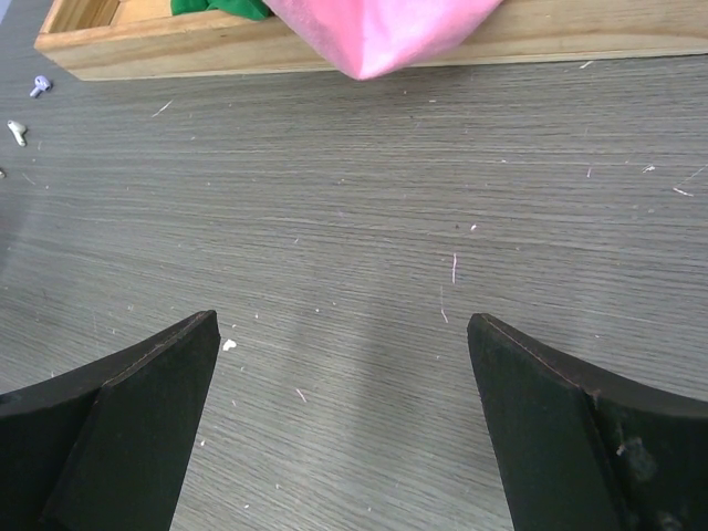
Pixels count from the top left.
<question>Taking pixel (628, 173) as the reference, how far behind it is pixel (285, 149) in depth in centimetres?</question>
<answer>10.1 cm</answer>
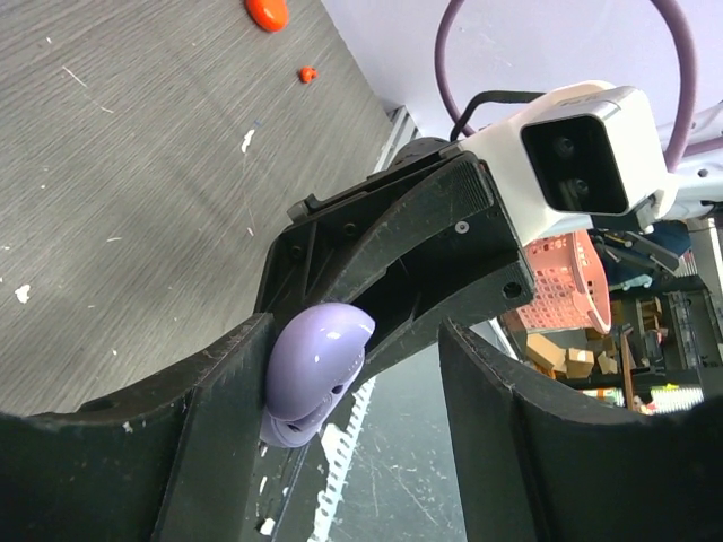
<question>Taking pixel (324, 312) as the reference, how far behind it is pixel (415, 209) in depth in centimetres?</question>
<answer>3.4 cm</answer>
